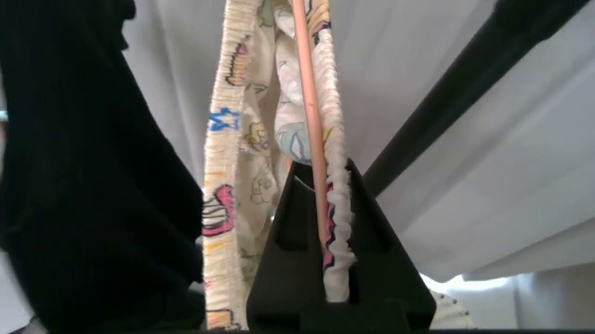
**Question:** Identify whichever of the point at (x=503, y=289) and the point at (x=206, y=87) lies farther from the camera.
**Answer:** point at (x=503, y=289)

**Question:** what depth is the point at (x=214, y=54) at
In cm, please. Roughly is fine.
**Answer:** 59

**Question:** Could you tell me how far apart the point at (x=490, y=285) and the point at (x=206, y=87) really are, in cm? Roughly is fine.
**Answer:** 118

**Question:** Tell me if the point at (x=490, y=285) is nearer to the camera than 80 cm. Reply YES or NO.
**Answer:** NO

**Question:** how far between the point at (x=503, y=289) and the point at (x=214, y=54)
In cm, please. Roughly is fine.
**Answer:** 124

